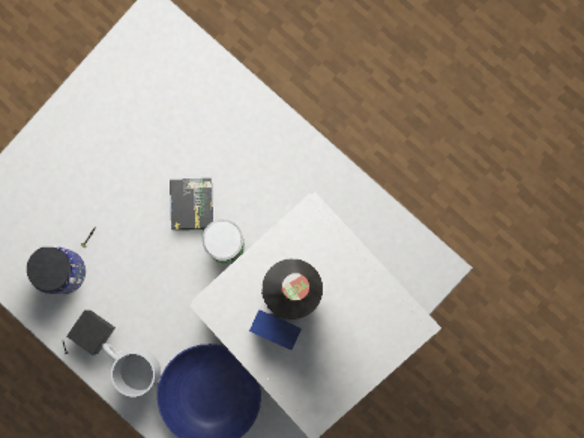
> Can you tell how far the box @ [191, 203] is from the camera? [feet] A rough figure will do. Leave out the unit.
5
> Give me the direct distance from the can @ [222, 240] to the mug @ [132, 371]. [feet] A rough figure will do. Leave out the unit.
1
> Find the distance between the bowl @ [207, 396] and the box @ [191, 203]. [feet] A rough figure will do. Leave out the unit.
1
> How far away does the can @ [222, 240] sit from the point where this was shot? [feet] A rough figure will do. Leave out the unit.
5
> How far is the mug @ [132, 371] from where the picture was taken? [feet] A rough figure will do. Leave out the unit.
5
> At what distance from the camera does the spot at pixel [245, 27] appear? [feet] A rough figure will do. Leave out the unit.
8
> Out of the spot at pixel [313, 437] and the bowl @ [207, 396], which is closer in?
spot at pixel [313, 437]
